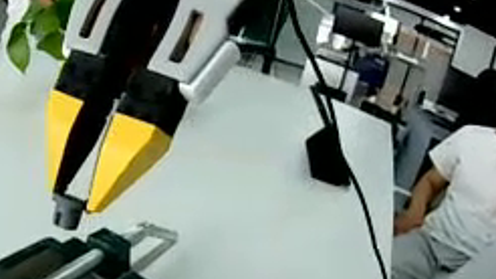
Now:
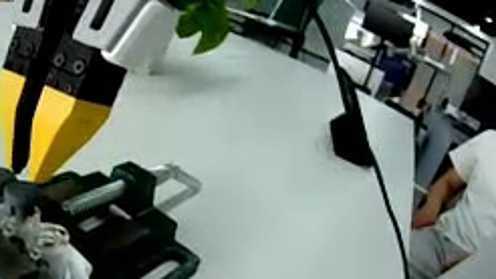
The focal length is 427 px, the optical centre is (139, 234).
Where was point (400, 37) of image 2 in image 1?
[371, 37]
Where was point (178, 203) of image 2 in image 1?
[155, 258]
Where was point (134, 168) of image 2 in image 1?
[107, 235]
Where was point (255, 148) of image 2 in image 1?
[230, 183]
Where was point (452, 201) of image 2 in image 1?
[436, 200]
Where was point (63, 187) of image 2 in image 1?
[44, 259]
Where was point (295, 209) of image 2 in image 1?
[273, 245]
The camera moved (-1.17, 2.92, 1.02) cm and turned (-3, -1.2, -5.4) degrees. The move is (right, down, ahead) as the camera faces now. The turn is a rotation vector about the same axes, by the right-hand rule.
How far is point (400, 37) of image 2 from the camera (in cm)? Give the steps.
Same point in image 1: (371, 37)
Lens distortion: too large to triangulate
Depth by eye ≈ 283.9 cm
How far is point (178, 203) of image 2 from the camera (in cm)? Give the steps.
Same point in image 1: (155, 258)
Lens distortion: small
With the camera's turn undone = (155, 258) rotated by (3, 1.2, 5.4) degrees = (163, 237)
Disparity in y = 237 − 203 = 34 px
Pixels from centre = 237 − 234 = 3 px
Depth = (focal length × move down − pixels from centre × move ahead) ÷ disparity = (427 × 2.92 − 3 × 1.02) ÷ 34 = (1246.84 − 3.06) ÷ 34 = 1243.78 ÷ 34 = 36.6 cm
